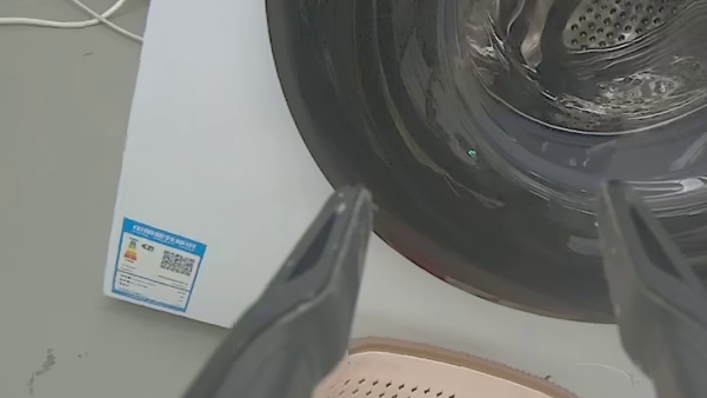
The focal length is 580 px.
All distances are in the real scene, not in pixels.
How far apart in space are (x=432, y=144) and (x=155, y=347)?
1.244 feet

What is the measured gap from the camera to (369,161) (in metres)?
0.43

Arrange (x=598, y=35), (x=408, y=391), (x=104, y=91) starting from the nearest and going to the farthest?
1. (x=598, y=35)
2. (x=408, y=391)
3. (x=104, y=91)

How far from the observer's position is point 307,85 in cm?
39.1

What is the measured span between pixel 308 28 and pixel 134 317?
0.42 meters

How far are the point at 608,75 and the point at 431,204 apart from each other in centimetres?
17.4

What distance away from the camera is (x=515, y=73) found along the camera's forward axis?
0.43 meters

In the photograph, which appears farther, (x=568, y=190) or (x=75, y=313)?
(x=75, y=313)

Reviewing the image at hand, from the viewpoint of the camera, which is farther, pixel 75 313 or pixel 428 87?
pixel 75 313

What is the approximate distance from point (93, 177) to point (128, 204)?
0.26 meters

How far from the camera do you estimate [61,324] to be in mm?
639

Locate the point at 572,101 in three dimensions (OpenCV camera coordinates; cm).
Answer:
(17.4, -7.9, 44.2)

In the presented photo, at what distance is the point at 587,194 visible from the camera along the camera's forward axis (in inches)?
17.54

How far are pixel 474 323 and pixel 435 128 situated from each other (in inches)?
9.69

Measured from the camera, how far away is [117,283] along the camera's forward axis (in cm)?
62.7

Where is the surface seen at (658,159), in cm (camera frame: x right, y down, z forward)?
(25.3, -3.2, 44.5)

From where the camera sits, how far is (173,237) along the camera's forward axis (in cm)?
56.7

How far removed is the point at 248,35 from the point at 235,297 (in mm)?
289

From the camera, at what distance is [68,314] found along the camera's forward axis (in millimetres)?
648

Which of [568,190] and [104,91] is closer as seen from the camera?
[568,190]

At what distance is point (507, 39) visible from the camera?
16.34 inches

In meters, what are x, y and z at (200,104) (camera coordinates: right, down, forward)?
(-0.110, -0.071, 0.462)

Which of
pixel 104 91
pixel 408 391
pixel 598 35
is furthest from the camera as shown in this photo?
pixel 104 91
